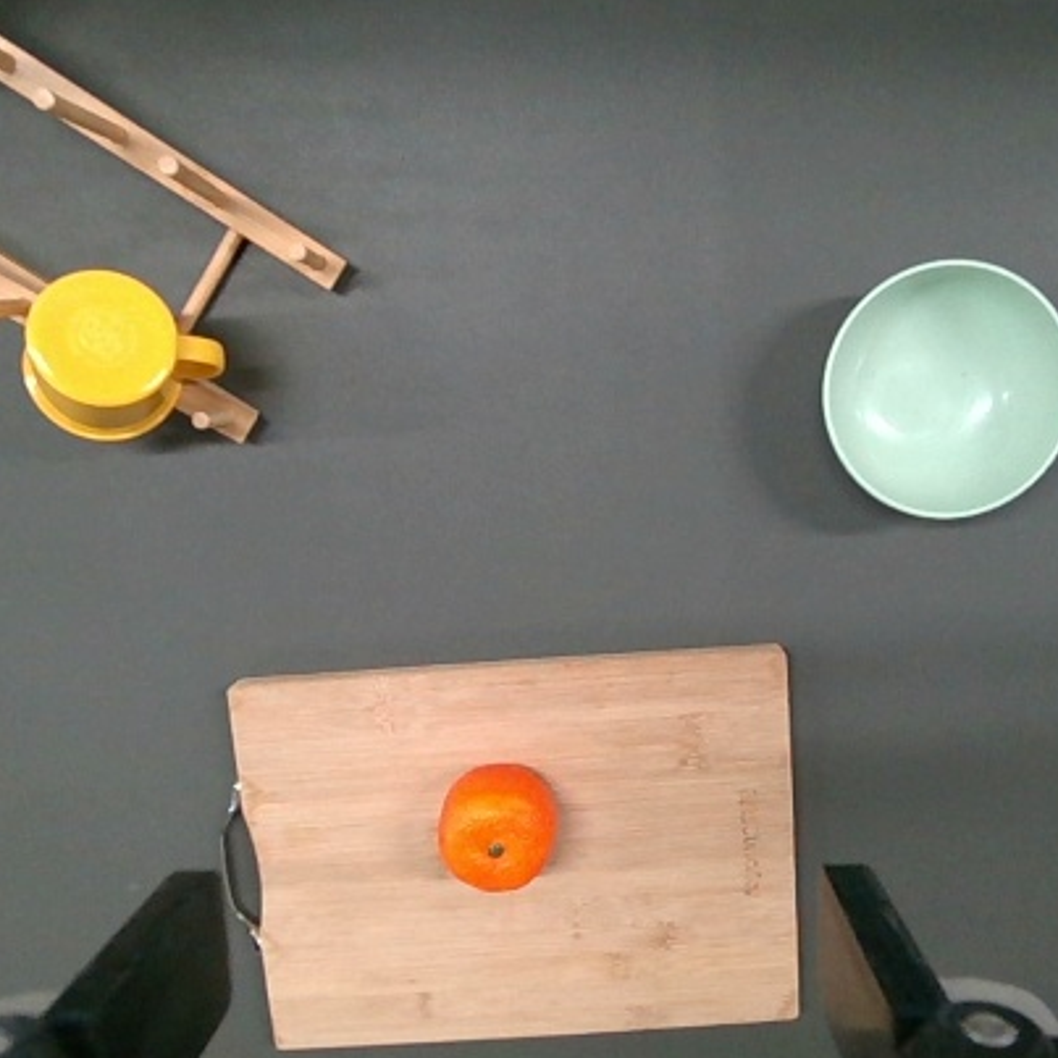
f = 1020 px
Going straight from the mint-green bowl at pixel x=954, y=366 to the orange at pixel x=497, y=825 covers 360mm.
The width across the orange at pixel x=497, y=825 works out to 65mm.
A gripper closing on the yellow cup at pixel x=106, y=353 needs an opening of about 85mm.
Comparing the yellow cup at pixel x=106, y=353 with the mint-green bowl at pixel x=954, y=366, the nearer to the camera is the yellow cup.
